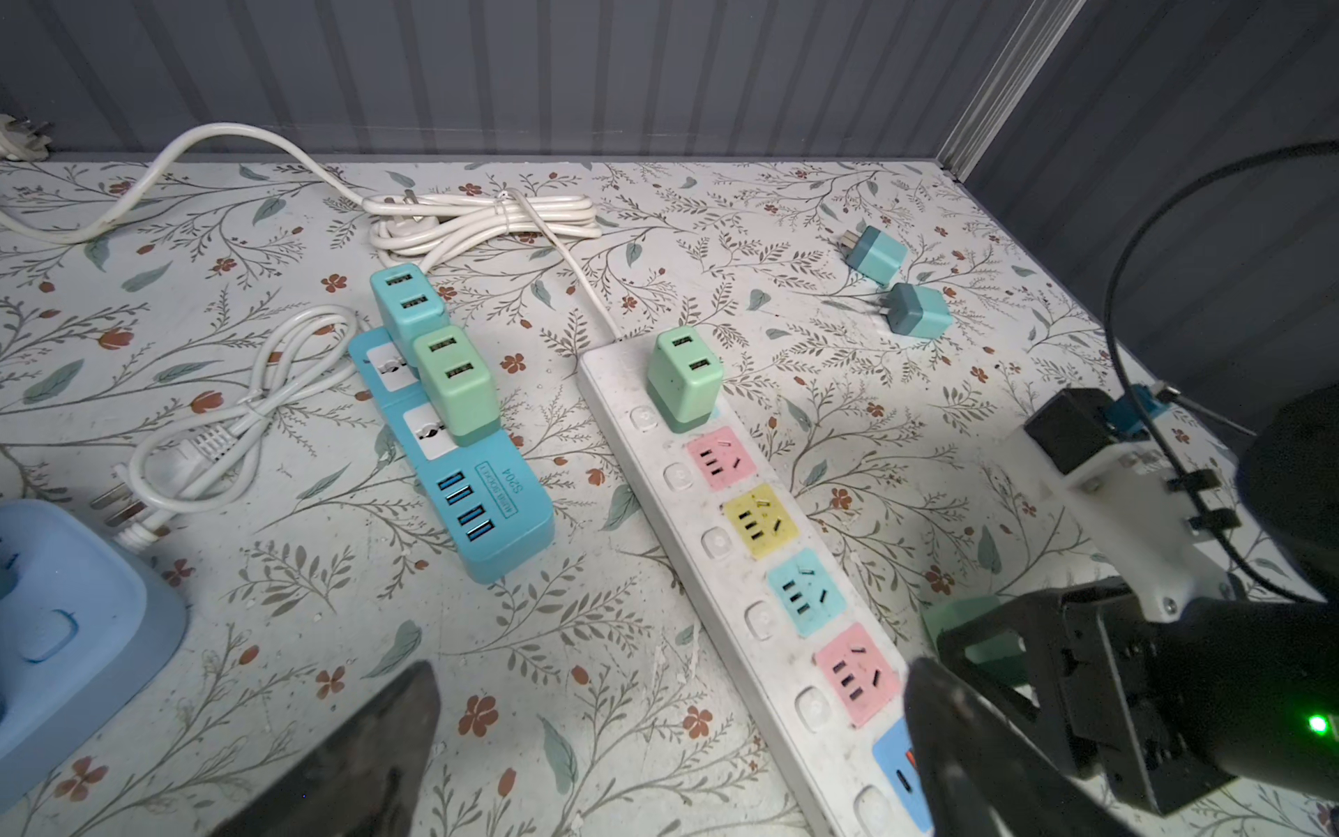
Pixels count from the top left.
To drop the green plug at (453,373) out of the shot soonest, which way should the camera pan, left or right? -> right
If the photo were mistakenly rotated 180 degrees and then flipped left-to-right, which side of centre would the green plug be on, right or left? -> left
